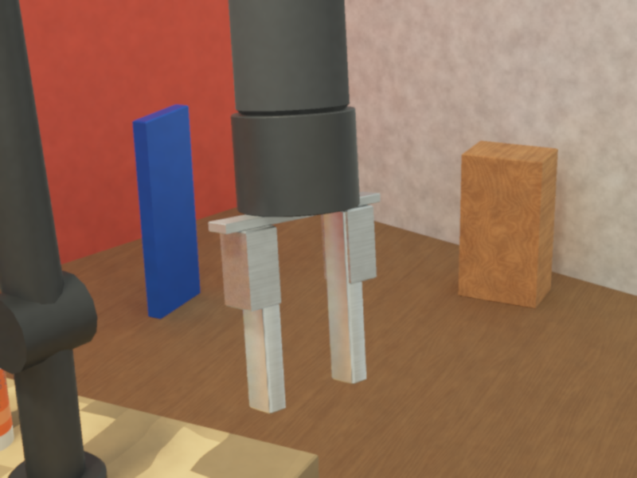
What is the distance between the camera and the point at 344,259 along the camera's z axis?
0.721 m

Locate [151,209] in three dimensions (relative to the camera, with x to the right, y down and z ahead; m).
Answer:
(-0.499, -0.089, 3.344)

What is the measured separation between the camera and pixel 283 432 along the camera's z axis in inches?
110.54

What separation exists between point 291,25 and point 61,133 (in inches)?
129.49

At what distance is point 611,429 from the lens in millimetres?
2782

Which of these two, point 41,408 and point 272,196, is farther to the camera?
point 41,408

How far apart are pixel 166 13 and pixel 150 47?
13.4cm

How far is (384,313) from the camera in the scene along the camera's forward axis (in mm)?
3476

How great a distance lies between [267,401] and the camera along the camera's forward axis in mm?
687

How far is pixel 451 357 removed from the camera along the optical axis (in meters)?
3.180

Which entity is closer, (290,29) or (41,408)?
(290,29)

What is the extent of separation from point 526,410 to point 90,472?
81.48 inches

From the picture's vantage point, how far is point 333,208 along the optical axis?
66.8 cm

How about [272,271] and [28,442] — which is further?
[28,442]

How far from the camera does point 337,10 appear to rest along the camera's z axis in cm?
66.1

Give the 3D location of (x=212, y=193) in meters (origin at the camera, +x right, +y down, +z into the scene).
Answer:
(-0.413, -0.179, 4.377)

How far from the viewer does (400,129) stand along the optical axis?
407.7 centimetres

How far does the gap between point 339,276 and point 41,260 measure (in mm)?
277

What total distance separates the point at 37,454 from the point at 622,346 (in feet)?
8.362

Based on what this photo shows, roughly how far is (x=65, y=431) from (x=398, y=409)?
6.690ft

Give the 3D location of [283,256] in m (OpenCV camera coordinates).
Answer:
(-0.125, 0.061, 3.961)
